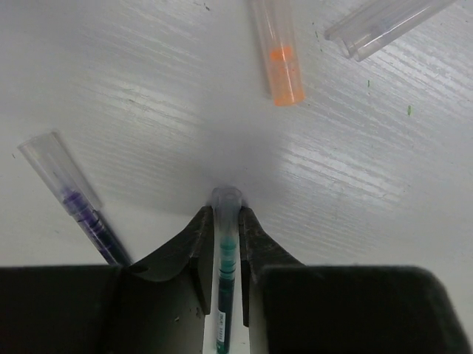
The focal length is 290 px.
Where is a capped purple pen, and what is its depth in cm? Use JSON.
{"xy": [85, 214], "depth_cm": 14.8}
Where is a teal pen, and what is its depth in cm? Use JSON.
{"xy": [223, 296], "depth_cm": 16.9}
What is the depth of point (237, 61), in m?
0.113
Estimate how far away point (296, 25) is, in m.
0.106
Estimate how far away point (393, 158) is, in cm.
13.1
